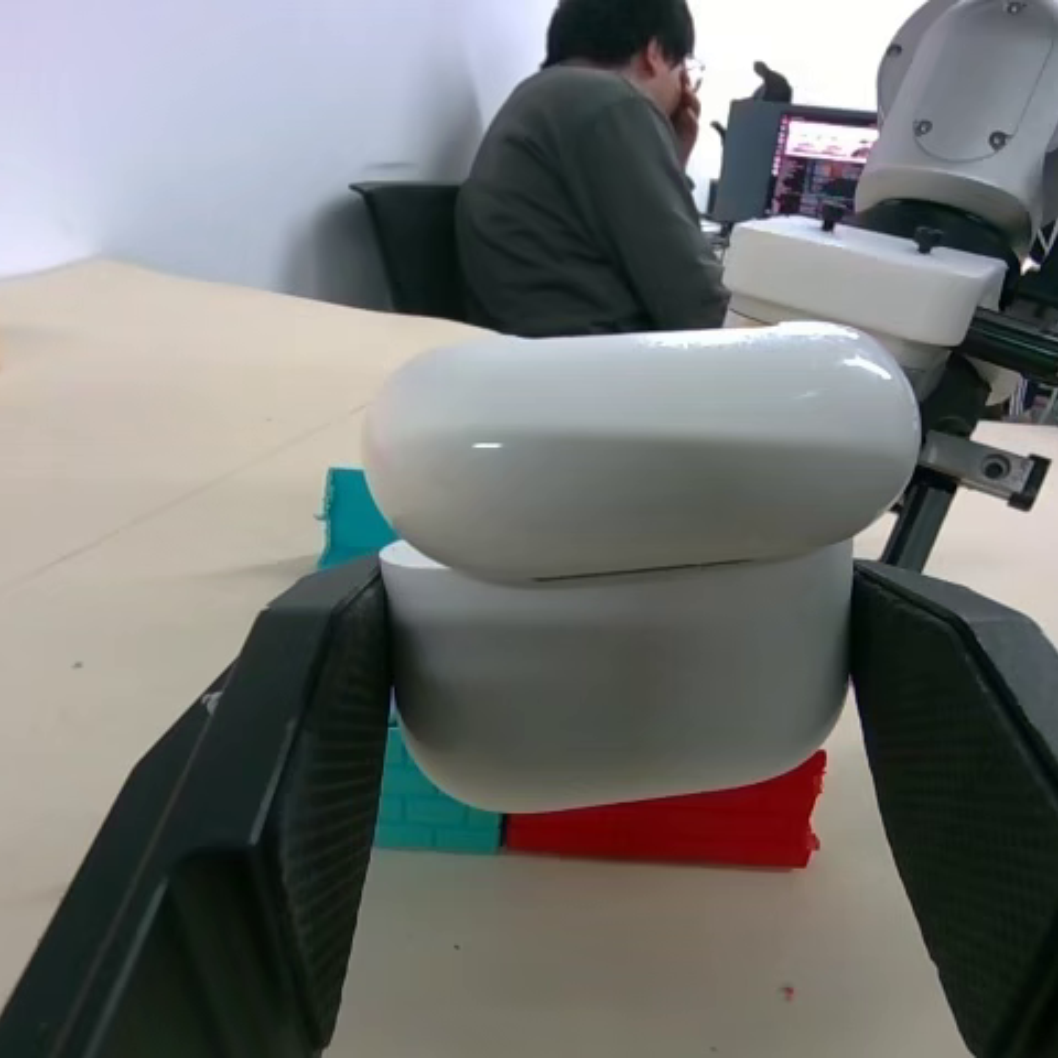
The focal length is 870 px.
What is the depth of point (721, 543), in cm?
8.1
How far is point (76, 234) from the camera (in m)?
0.749
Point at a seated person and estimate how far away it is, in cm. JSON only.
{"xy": [583, 210], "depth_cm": 98.6}
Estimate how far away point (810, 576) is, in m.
0.088
